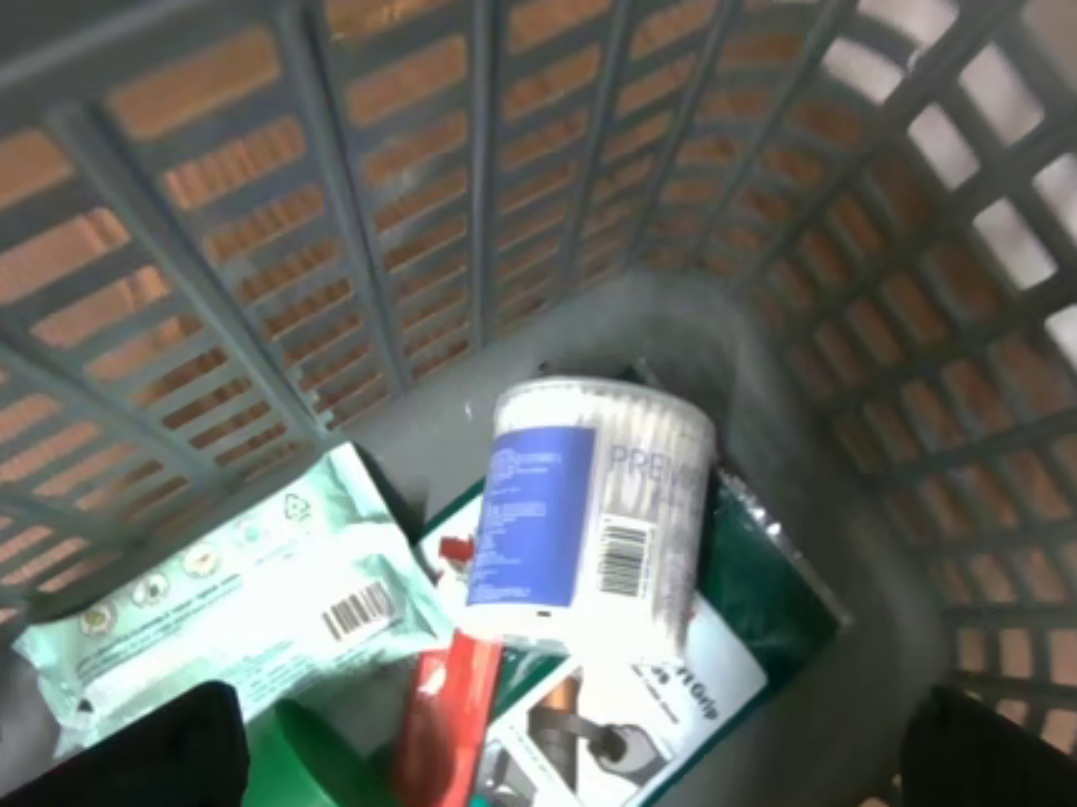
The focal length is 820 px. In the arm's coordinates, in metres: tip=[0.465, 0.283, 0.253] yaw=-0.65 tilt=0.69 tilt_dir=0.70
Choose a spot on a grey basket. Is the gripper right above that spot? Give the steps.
Grey basket: pixel (194, 231)
Where the gripper would land: (461, 653)
Offset right in the image: about -0.062 m
Offset up in the image: about 0.083 m
Image right, in the arm's axes = (cos(yaw), sin(yaw)) = (cos(-0.65), sin(-0.65)) = (0.796, -0.605)
Image up, in the arm's axes = (-sin(yaw), cos(yaw)) = (0.605, 0.796)
Move = offset right * image right + offset up * image up = -0.062 * (0.796, -0.605) + 0.083 * (0.605, 0.796) = (0.001, 0.104) m
Goal = tip + move = (0.465, 0.283) + (0.001, 0.104) = (0.466, 0.387) m
Distance to move = sqrt(0.001^2 + 0.104^2) = 0.104 m
Lined up (within 0.02 m)? 0.104 >= 0.02, so no
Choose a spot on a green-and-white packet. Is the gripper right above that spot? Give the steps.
Green-and-white packet: pixel (294, 602)
Where the gripper would land: (461, 653)
Offset right in the image: about -0.060 m
Offset up in the image: about 0.017 m
Image right, in the arm's axes = (cos(yaw), sin(yaw)) = (cos(-0.65), sin(-0.65)) = (0.796, -0.605)
Image up, in the arm's axes = (-sin(yaw), cos(yaw)) = (0.605, 0.796)
Move = offset right * image right + offset up * image up = -0.060 * (0.796, -0.605) + 0.017 * (0.605, 0.796) = (-0.037, 0.050) m
Goal = tip + move = (0.465, 0.283) + (-0.037, 0.050) = (0.428, 0.333) m
Distance to move = sqrt((-0.037)^2 + 0.050^2) = 0.062 m
Lined up (within 0.02 m)? 0.062 >= 0.02, so no
